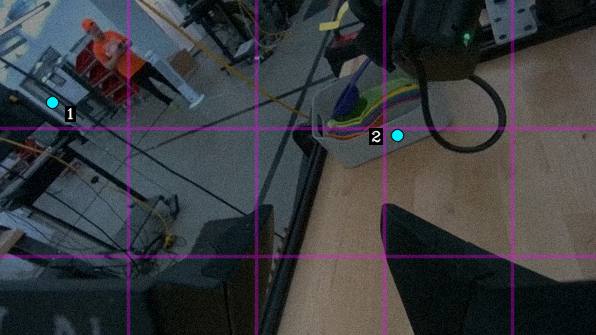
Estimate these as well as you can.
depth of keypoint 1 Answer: 4.89 m
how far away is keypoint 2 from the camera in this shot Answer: 0.43 m
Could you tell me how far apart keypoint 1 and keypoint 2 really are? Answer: 6.21 m
